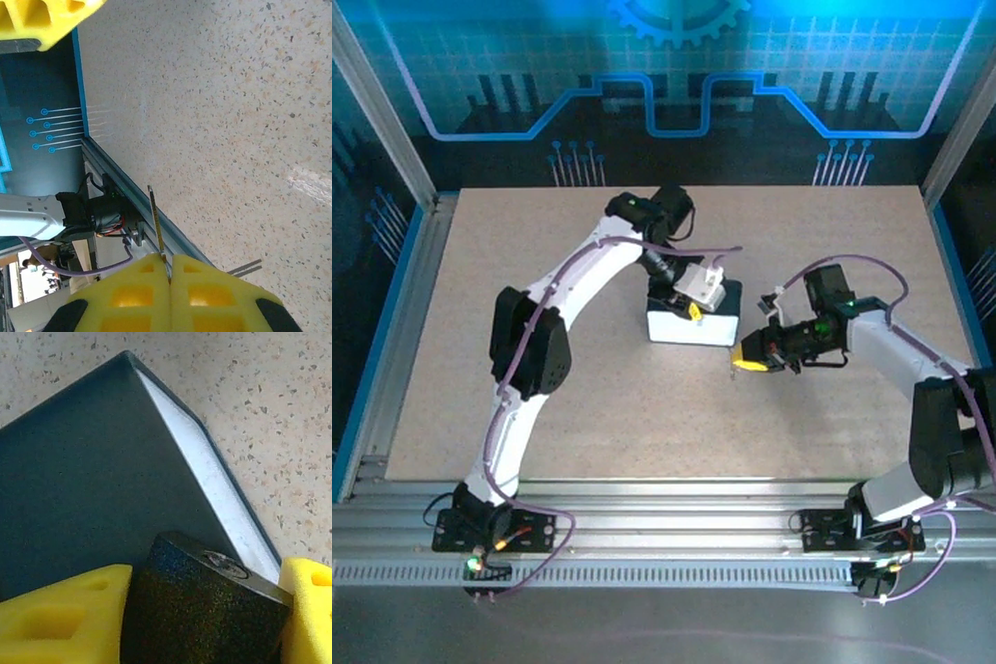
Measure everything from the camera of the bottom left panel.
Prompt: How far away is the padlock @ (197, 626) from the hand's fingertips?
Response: about 1.8 cm

